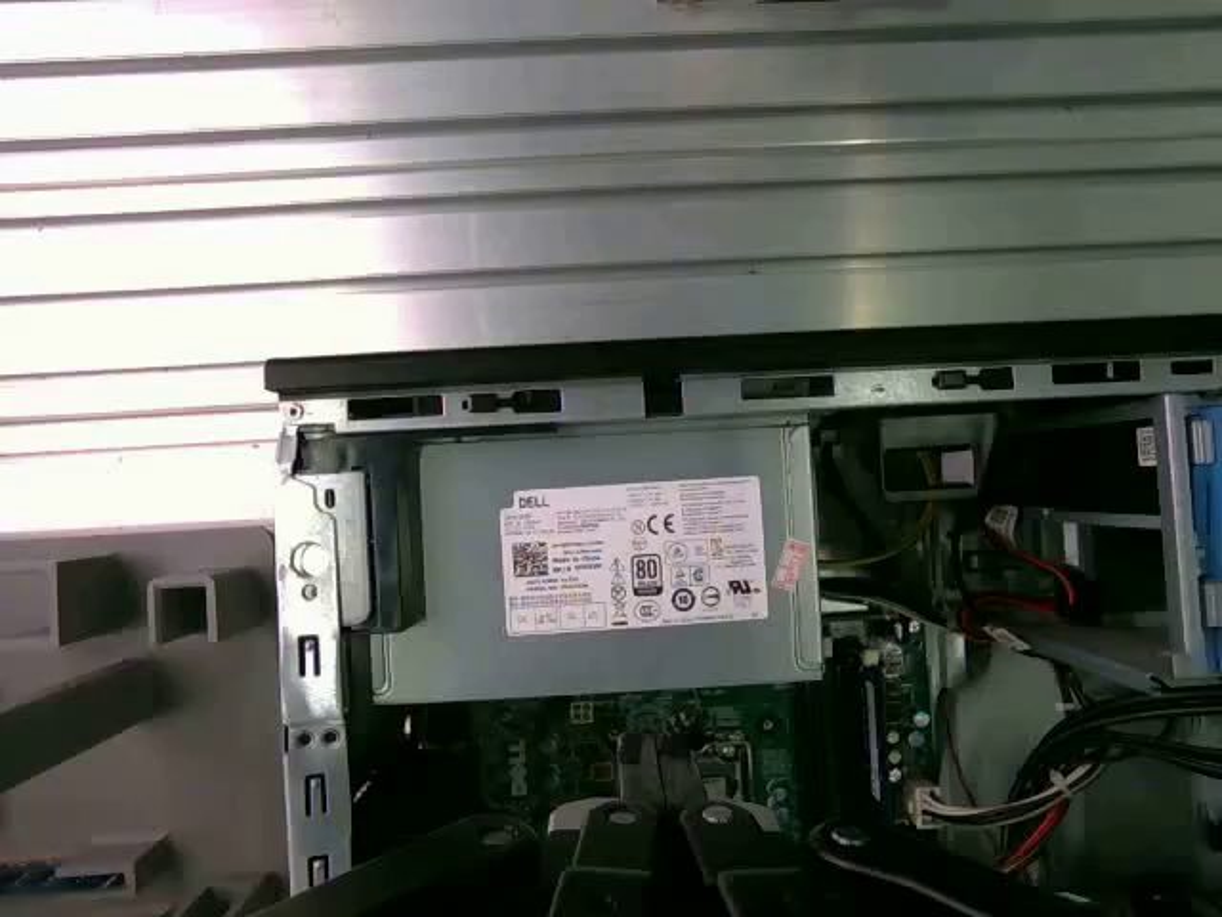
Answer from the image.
Q1. Set the gripper width for the labelled power supply: how wide is it?
A1. 7.5cm

Q2. what length is the labelled power supply
A2. 10.6cm

Q3. what is distance of the thin bluish strip to the camera
A3. 34.8cm

Q4. Depth-wise, the grey fixture or the labelled power supply: which comes first?
A4. the labelled power supply

Q5. I need the actual distance from the grey fixture at [115, 648] to the labelled power supply at [594, 572], not the on-screen one.
A5. 28.5cm

